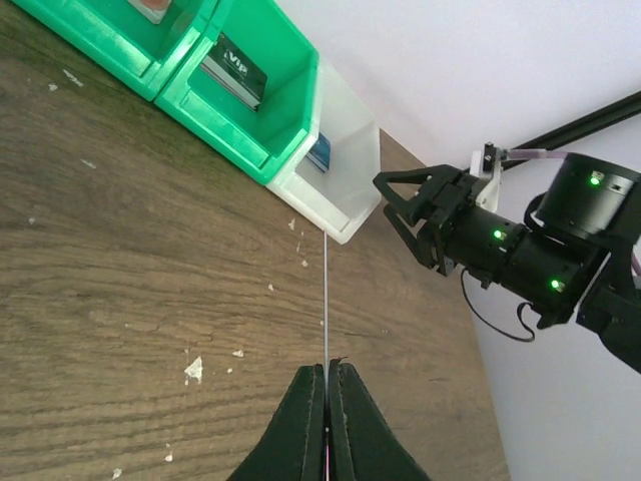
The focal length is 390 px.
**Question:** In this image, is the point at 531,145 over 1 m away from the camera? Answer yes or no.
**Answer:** No.

